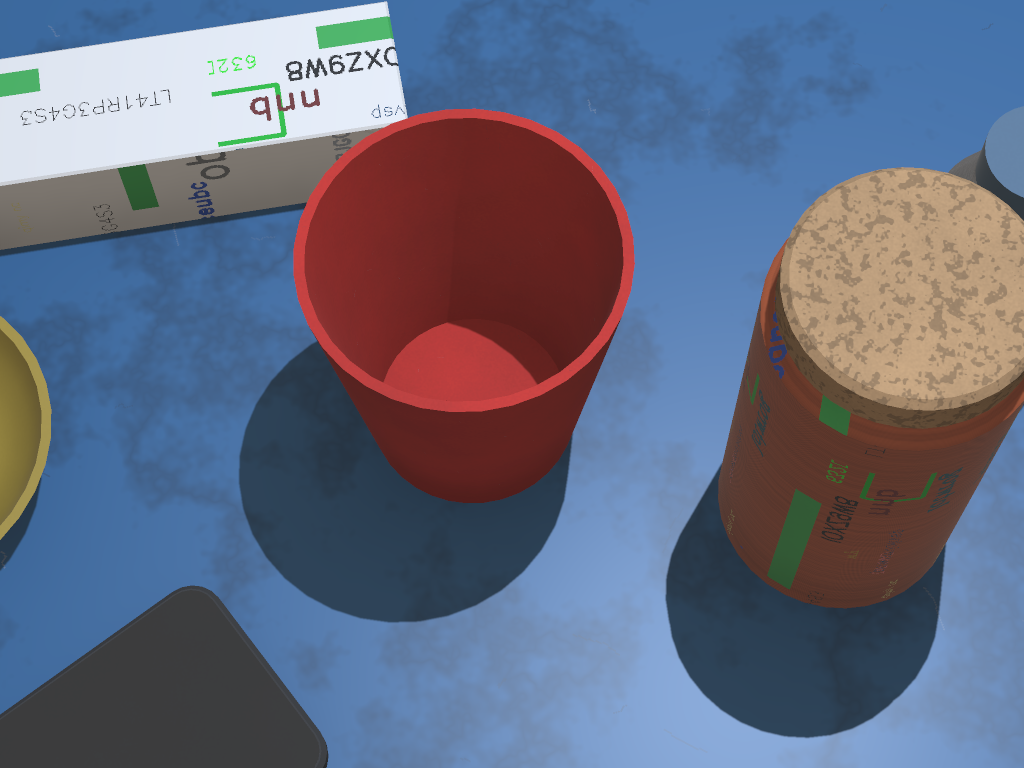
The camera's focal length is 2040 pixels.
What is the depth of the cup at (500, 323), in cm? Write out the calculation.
Real size ≈ 10.9 cm
Endpoints: (386, 126), (568, 440)
Size in the image = √((568 − 386)² + (440 − 126)²) = 363 px
Distance = focal length × real size ÷ size in the image = 2040 × 10.9 ÷ 363 = 61.3 cm
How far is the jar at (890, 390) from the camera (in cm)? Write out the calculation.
Real size ≈ 6.9 cm
Endpoints: (747, 357), (1013, 419)
Size in the image = √((1013 − 747)² + (419 − 357)²) = 273 px
Distance = focal length × real size ÷ size in the image = 2040 × 6.9 ÷ 273 = 51.6 cm
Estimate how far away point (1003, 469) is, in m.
0.632
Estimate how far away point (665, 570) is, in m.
0.619
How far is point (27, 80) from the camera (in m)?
0.644
